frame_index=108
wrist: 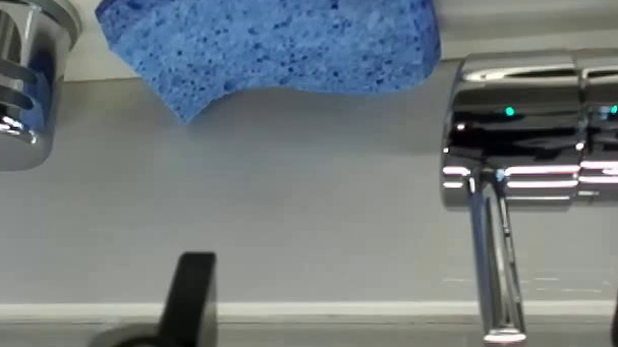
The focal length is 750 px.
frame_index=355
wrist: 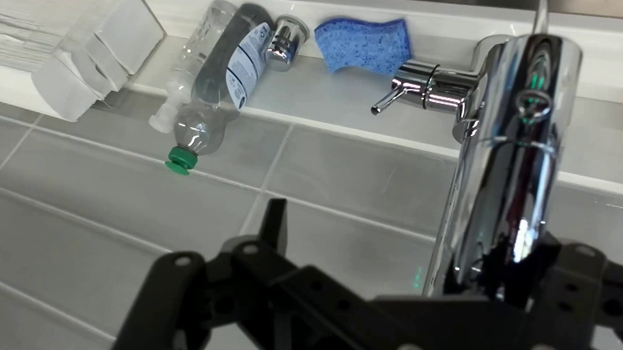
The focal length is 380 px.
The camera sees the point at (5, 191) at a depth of 53.4 cm.
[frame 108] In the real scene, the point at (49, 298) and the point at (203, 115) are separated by 9.6 cm, point to point.
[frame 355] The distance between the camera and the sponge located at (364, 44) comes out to 44.4 cm.
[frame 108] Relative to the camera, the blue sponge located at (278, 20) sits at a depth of 25.7 cm.
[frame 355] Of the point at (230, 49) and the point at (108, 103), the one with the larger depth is the point at (108, 103).
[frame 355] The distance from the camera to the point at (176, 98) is 46.5 cm.
